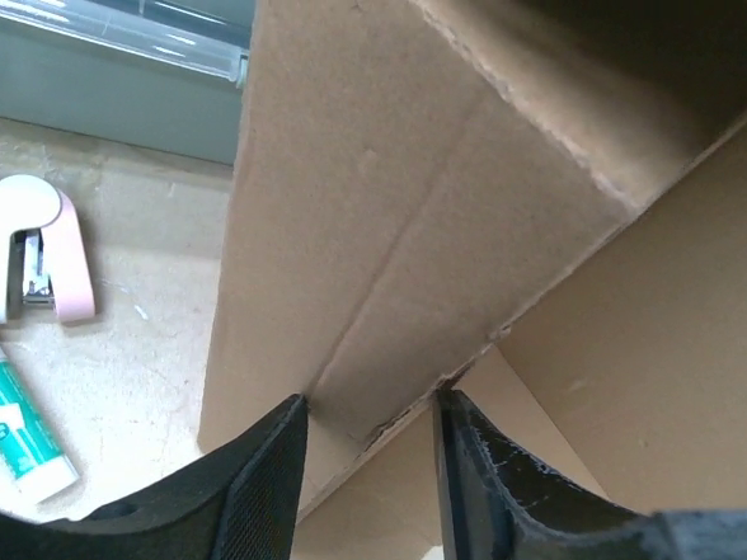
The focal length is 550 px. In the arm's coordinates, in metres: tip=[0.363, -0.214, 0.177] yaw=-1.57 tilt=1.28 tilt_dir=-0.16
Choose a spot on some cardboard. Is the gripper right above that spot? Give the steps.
Cardboard: at (471, 132)
Going straight down, the gripper lands at: (238, 463)
Gap right in the picture ≈ -0.025 m, ignoring height (the point only appears right of the landing spot because of the viewpoint)
Gap up in the picture ≈ 0.019 m
Picture right, in the arm's axes = (cos(yaw), sin(yaw)) = (cos(-1.57), sin(-1.57)) = (0.001, -1.000)
Picture up, in the arm's axes = (-sin(yaw), cos(yaw)) = (1.000, 0.001)
Move = gap right * picture right + gap up * picture up = -0.025 * (0.001, -1.000) + 0.019 * (1.000, 0.001) = (0.019, 0.025) m
Target = tip + move = (0.363, -0.214) + (0.019, 0.025) = (0.382, -0.189) m
Distance to move = sqrt(0.019^2 + 0.025^2) = 0.031 m
Lined up (within 0.02 m)? 0.031 >= 0.02, so no
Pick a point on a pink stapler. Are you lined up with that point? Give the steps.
Pink stapler: at (33, 229)
Going straight down, the gripper lands at: (238, 463)
Gap right in the picture ≈ -0.109 m
Gap up in the picture ≈ 0.091 m
Picture right, in the arm's axes = (cos(yaw), sin(yaw)) = (cos(-1.57), sin(-1.57)) = (0.001, -1.000)
Picture up, in the arm's axes = (-sin(yaw), cos(yaw)) = (1.000, 0.001)
Move = gap right * picture right + gap up * picture up = -0.109 * (0.001, -1.000) + 0.091 * (1.000, 0.001) = (0.091, 0.109) m
Target = tip + move = (0.363, -0.214) + (0.091, 0.109) = (0.454, -0.105) m
Distance to move = sqrt(0.091^2 + 0.109^2) = 0.142 m
Lined up (within 0.02 m)? 0.142 >= 0.02, so no
